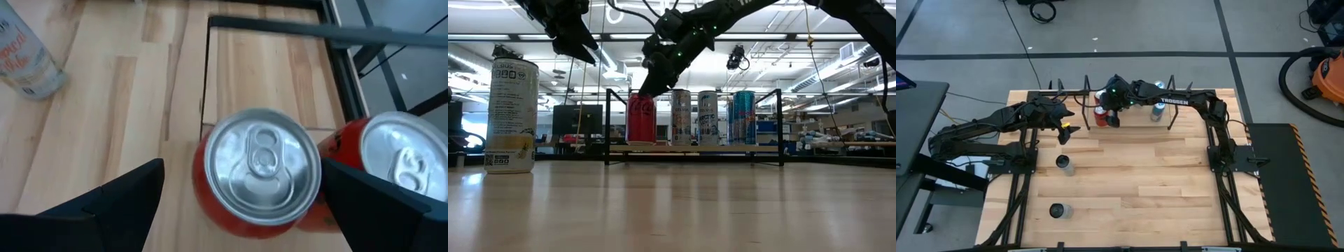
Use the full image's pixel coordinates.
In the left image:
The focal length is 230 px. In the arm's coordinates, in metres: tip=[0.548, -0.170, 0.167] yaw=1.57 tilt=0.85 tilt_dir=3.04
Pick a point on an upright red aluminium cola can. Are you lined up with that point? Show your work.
Upright red aluminium cola can: at (258, 174)
Spot straight below the gripper: (244, 165)
Gap right in the picture ≈ 0.004 m
Gap up in the picture ≈ -0.006 m
Picture right, in the arm's axes = (cos(yaw), sin(yaw)) = (cos(1.57), sin(1.57)) = (0.001, 1.000)
Picture up, in the arm's axes = (-sin(yaw), cos(yaw)) = (-1.000, 0.001)
Move = gap right × picture right + gap up × picture up = 0.004 × (0.001, 1.000) + (-0.006) × (-1.000, 0.001) = (0.006, 0.004) m
Target = tip + move = (0.548, -0.170) + (0.006, 0.004) = (0.554, -0.166) m
Length of the move = √(0.006² + 0.004²) = 0.007 m
Lined up (within 0.02 m)? 0.007 < 0.02, so yes
